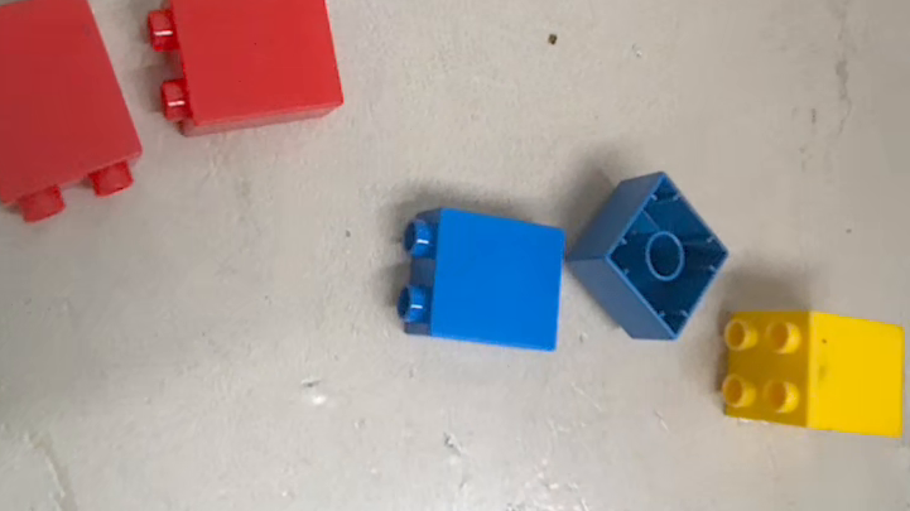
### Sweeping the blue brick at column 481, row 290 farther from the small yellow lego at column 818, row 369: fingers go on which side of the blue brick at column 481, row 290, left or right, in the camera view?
right

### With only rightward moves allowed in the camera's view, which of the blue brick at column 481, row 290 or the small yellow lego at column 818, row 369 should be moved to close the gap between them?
the blue brick

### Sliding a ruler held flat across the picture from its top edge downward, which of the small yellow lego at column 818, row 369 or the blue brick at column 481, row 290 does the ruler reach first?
the blue brick

